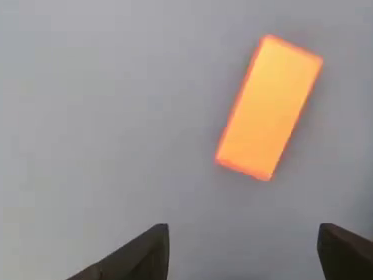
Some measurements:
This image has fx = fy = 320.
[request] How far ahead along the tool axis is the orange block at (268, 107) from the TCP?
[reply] about 2.3 in
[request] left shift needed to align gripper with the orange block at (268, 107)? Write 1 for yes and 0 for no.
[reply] 0
